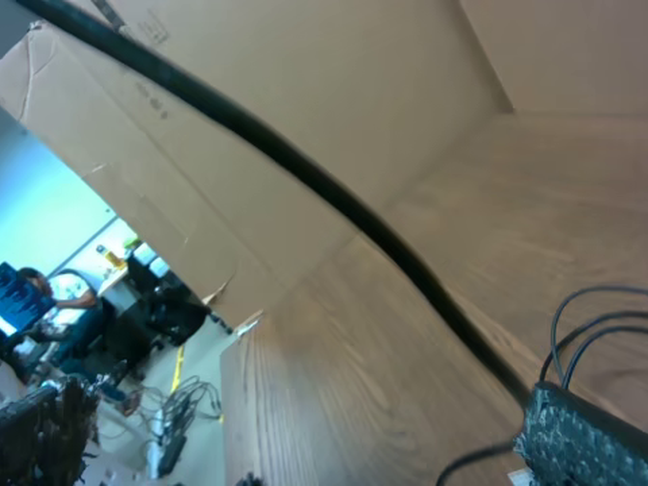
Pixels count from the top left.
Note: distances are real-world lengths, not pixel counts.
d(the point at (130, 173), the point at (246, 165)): 0.22 m
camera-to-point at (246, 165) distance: 0.86 m
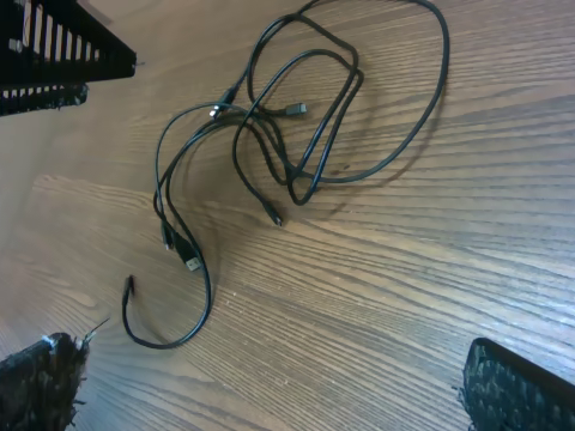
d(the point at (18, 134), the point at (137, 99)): 0.37 m
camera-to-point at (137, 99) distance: 0.65 m
